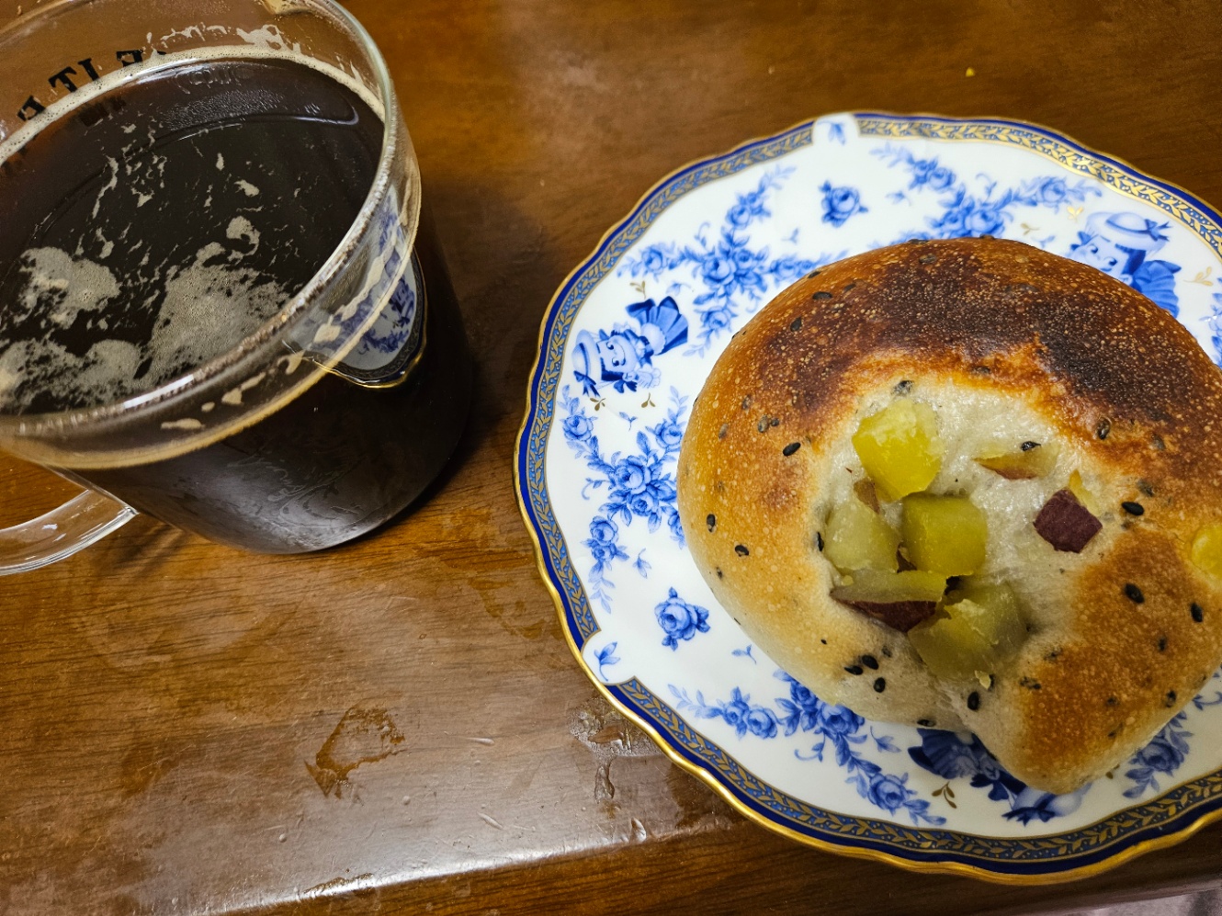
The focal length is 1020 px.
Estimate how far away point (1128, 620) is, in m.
0.181
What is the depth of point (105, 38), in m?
0.230
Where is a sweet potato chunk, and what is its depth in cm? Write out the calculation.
Position in the image: (893, 596)
Edges: (832, 593), (941, 597)
Size in the image = √((941 − 832)² + (597 − 593)²) = 109 px
True size ≈ 2.0 cm
Depth = focal length × true size / size in the image = 1020 × 2.0 / 109 = 18.7 cm
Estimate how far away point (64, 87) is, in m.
0.230
